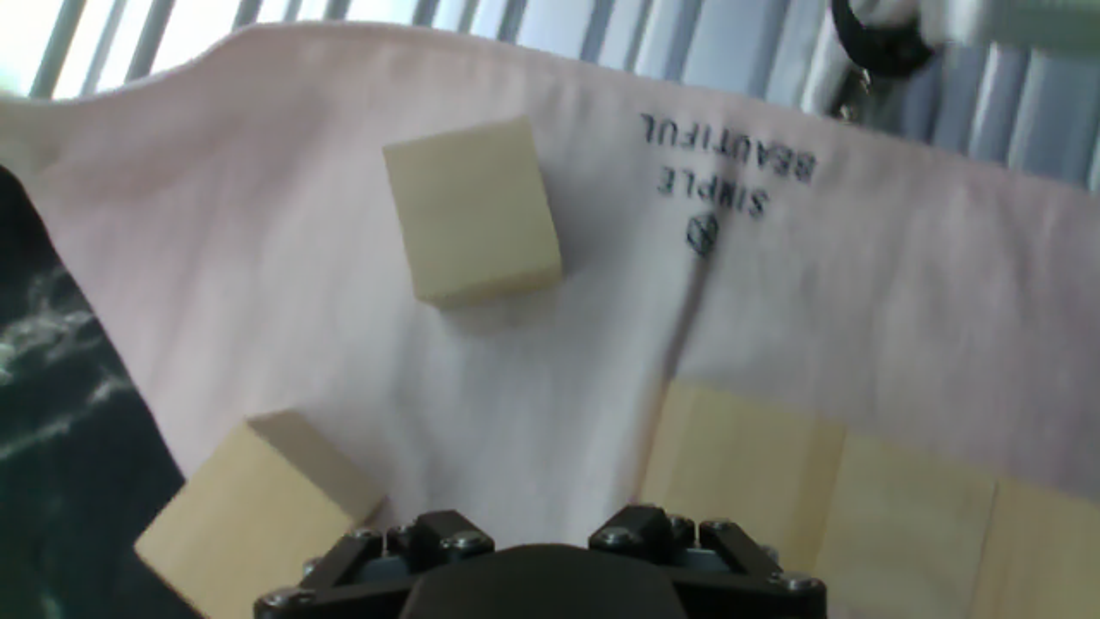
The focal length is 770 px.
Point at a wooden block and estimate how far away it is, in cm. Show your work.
Position in the image: (478, 234)
Endpoints: (402, 230), (545, 198)
Size in the image = √((545 - 402)² + (230 - 198)²) = 147 px
Real size ≈ 5.6 cm
Distance = focal length × real size / size in the image = 770 × 5.6 / 147 = 29.3 cm
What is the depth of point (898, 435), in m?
0.351
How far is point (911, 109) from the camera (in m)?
0.365
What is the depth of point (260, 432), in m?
0.294
